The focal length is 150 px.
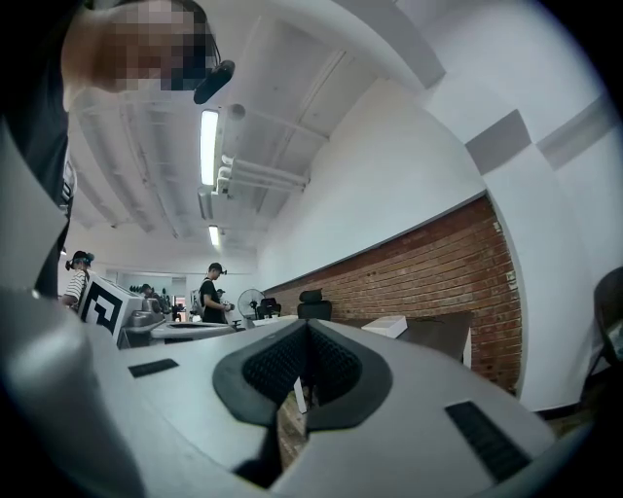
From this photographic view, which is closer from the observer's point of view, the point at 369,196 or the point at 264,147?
the point at 369,196

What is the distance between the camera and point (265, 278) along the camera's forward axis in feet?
14.863

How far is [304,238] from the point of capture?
241.2 cm

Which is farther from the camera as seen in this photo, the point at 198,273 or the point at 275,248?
the point at 198,273

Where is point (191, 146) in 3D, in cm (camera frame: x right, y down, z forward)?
(-203.2, -174.6, 180.7)

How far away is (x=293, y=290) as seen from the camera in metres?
3.015

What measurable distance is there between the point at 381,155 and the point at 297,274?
214.3 cm

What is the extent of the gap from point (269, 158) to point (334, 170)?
127.5 centimetres

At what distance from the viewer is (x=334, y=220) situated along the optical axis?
1.756 m

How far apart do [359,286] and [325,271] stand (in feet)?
2.120

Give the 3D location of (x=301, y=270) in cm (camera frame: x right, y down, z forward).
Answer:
(-14.5, 38.5, 244.2)

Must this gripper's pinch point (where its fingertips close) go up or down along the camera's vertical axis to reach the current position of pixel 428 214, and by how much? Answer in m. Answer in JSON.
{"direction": "up", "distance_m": 0.286}

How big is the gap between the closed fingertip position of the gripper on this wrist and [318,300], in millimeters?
1760

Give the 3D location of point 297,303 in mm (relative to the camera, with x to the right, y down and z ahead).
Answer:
(-252, 1130, 2849)

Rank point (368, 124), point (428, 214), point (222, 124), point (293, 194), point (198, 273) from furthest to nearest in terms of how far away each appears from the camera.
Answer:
point (198, 273) → point (293, 194) → point (222, 124) → point (368, 124) → point (428, 214)

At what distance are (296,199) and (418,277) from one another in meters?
2.383

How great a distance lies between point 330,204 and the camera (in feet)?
6.005

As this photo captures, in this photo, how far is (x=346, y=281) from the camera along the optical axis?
1.735m

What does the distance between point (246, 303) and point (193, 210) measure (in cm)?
307.0

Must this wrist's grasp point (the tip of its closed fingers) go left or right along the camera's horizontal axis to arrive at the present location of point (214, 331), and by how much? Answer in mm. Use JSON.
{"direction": "left", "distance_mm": 101}

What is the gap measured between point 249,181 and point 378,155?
6.079 feet

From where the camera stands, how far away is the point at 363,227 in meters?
1.363

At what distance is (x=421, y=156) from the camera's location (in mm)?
847

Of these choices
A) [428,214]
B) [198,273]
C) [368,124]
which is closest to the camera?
[428,214]

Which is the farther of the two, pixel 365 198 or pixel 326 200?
pixel 326 200

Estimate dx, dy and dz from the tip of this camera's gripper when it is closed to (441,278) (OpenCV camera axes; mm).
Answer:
(975, 173, 752)

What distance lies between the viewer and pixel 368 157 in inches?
50.81
